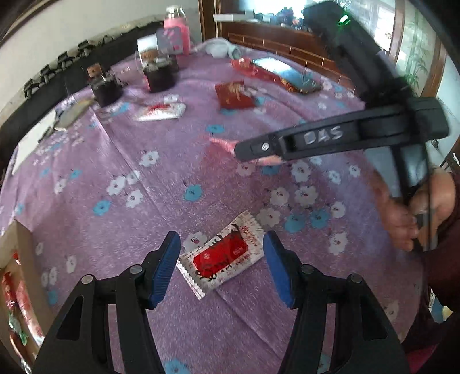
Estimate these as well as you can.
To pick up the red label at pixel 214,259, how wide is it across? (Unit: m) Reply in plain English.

To grasp the red label at pixel 214,259, the gripper must open about 0.022 m.

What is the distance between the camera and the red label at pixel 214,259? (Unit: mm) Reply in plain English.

The estimated depth of the red label at pixel 214,259 from the camera is 135 mm.

